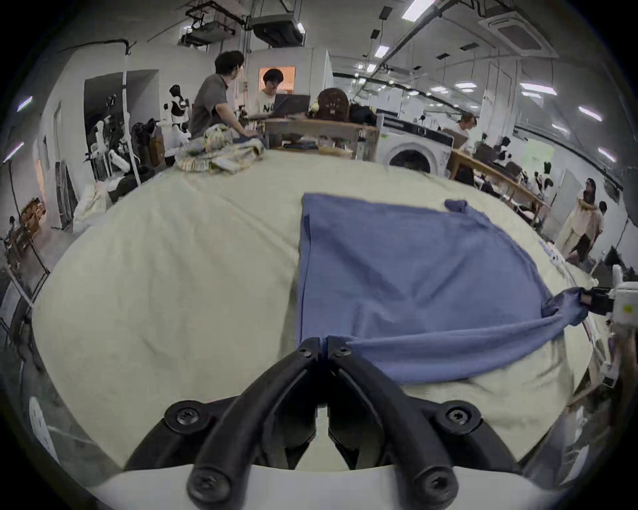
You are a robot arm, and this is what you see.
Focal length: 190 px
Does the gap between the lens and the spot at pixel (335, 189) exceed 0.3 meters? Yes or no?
yes

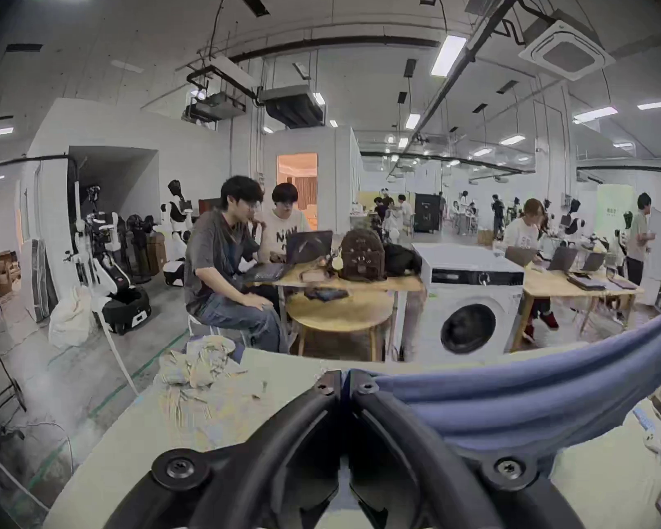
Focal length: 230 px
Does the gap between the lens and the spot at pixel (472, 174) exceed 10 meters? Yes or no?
no

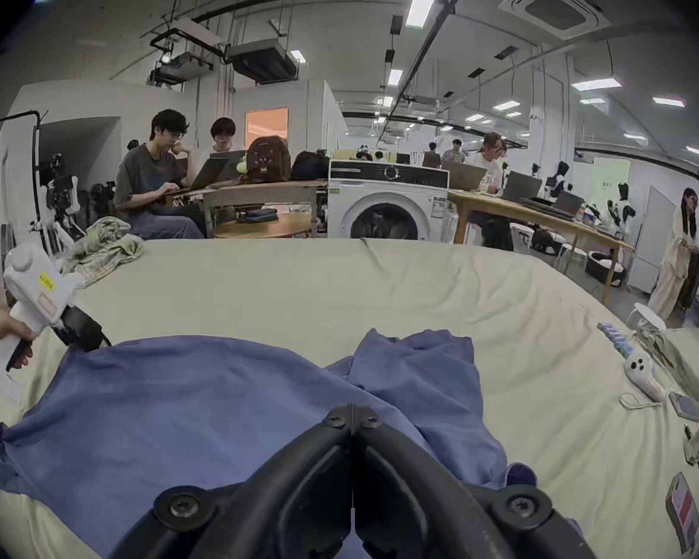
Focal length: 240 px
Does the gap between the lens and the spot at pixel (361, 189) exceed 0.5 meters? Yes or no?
yes

